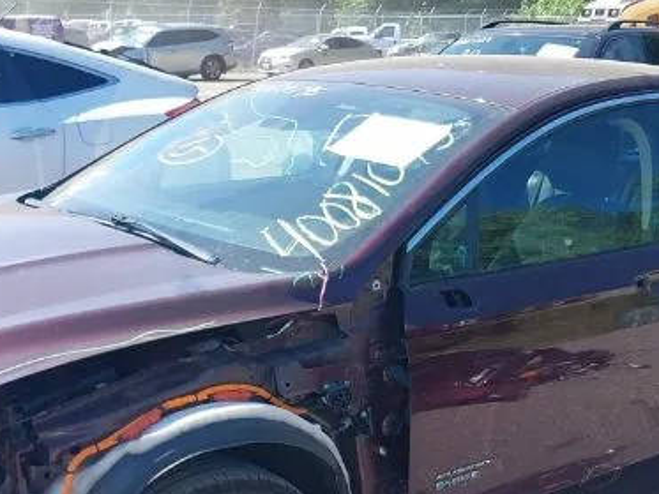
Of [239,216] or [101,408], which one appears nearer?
[101,408]

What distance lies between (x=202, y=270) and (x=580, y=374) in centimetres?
123

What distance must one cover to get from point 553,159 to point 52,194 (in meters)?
1.78

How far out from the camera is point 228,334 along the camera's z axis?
10.3 feet

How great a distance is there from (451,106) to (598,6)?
16.3 m

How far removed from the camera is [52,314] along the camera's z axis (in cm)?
306

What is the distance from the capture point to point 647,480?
4.06 metres

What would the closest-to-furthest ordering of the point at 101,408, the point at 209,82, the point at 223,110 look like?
the point at 101,408 < the point at 223,110 < the point at 209,82

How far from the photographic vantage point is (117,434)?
288 centimetres

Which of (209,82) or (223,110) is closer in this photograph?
(223,110)

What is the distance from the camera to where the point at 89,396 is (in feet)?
9.69

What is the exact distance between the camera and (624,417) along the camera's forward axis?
390 centimetres

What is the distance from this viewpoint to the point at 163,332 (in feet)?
9.95

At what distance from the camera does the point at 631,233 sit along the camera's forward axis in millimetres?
3961

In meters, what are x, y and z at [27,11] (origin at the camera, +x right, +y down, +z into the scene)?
(-14.28, -11.08, 59.27)

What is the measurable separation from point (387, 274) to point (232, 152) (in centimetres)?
101

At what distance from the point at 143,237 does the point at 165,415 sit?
0.88 m

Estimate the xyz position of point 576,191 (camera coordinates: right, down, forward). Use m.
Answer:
(0.78, -0.17, 3.88)

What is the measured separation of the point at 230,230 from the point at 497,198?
795mm

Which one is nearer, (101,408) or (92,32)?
(101,408)

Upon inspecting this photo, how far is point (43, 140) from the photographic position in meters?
7.16

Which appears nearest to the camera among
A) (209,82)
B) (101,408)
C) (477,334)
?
(101,408)

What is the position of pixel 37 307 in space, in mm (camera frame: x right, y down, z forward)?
(-741, 156, 3116)
